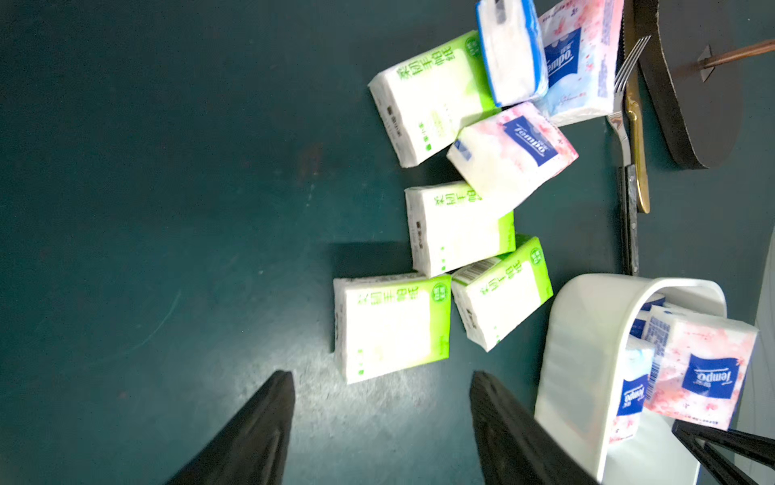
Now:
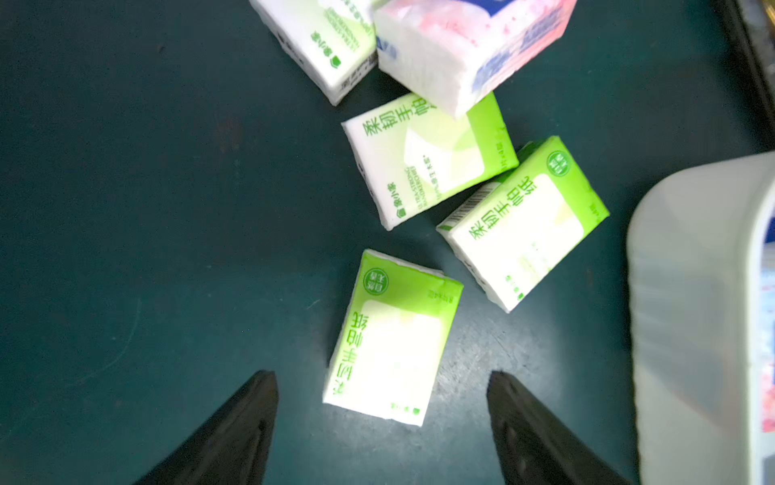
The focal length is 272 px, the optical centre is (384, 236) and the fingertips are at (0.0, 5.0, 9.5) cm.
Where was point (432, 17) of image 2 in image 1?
[507, 152]
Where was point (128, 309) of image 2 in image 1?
[167, 299]
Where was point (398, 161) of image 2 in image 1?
[449, 230]
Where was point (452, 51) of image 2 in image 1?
[513, 178]
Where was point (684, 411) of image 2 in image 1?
[565, 428]
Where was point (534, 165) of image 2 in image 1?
[523, 253]
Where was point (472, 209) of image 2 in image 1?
[481, 273]
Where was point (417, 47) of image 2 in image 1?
[491, 165]
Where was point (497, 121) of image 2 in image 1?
[510, 218]
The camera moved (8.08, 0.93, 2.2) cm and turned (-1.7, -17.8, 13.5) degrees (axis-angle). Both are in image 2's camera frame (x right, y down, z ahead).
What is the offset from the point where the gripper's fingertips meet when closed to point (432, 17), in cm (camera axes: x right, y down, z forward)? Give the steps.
In image 1: (507, 152)
Lens distortion: small
Corrected for the turn = (507, 152) rotated by (1.7, 17.8, -13.5) degrees = (599, 80)
Parallax in x = 599 - 432 = 167 px
Pixels from centre = 599 - 384 = 215 px
Depth = (focal length * move right - pixels from centre * move ahead) / parallax = (272 * 8.08 - 215 * 2.2) / 167 = (2197.76 - 473) / 167 = 1724.76 / 167 = 10.3 cm
Right of the camera ≈ 1.8 cm
Down from the camera ≈ -7.8 cm
From the fingertips = (right, down, depth) - fingertips = (1.8, -7.8, 10.3) - (0.0, 5.0, 9.5) = (1.8, -12.8, 0.8) cm
Between the fingers? no
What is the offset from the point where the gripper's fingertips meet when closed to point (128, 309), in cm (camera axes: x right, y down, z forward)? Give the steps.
In image 1: (167, 299)
Lens distortion: small
Corrected for the turn = (167, 299) rotated by (1.7, 17.8, -13.5) degrees = (296, 313)
Parallax in x = 296 - 128 = 168 px
Pixels from centre = 296 - 384 = -88 px
Depth = (focal length * move right - pixels from centre * move ahead) / parallax = (272 * 8.08 - (-88) * 2.2) / 168 = (2197.76 - (-193.6)) / 168 = 2391.36 / 168 = 14.2 cm
Right of the camera ≈ -13.4 cm
Down from the camera ≈ 3.6 cm
From the fingertips = (right, down, depth) - fingertips = (-13.4, 3.6, 14.2) - (0.0, 5.0, 9.5) = (-13.4, -1.4, 4.7) cm
Between the fingers? no
